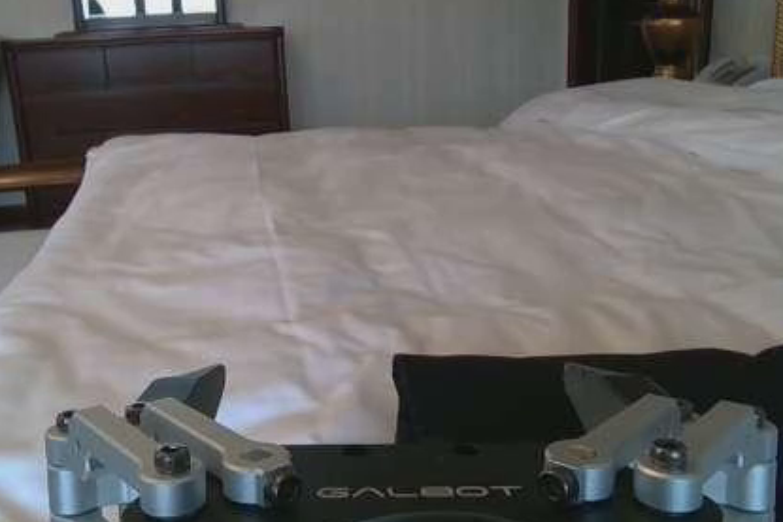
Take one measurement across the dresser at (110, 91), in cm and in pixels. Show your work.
Physical size: about 112.4 cm
Opposite edges: (13, 102), (284, 73)
Apparent size = sqrt((284 - 13)^2 + (102 - 73)^2) = 273 px
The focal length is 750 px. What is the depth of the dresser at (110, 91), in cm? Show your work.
Distance = focal length * physical size / apparent size = 750 * 112.4 / 273 = 308.8 cm
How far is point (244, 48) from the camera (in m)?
3.195
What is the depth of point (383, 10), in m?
3.760
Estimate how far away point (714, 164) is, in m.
1.202
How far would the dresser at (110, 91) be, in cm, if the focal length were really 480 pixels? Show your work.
Distance = focal length * physical size / apparent size = 480 * 112.4 / 273 = 197.6 cm
